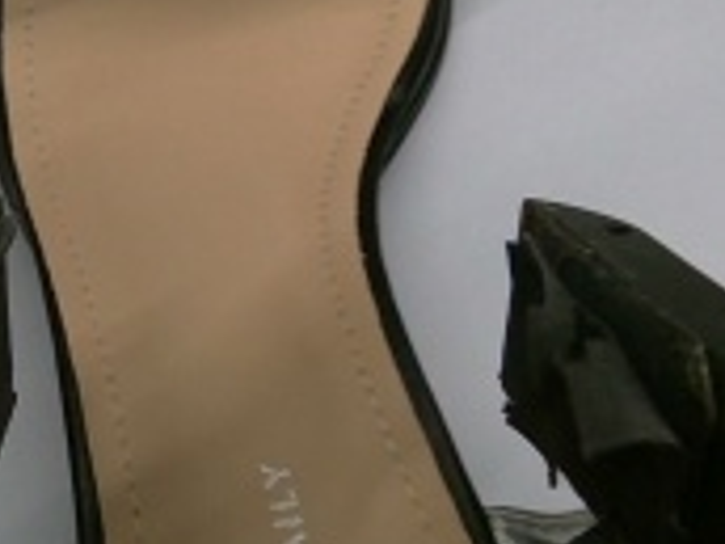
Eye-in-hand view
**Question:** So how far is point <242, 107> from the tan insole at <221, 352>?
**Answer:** 4.6 centimetres or so.

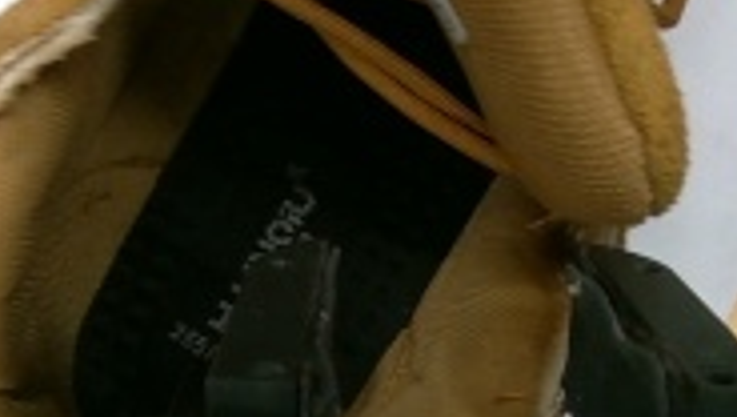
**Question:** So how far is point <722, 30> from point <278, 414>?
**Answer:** 23.3 centimetres or so.

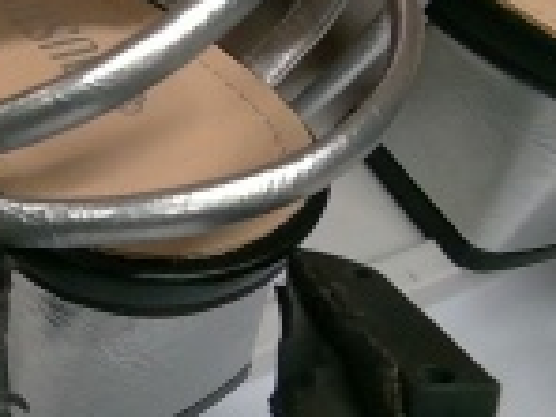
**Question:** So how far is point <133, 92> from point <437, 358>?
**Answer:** 4.0 centimetres or so.

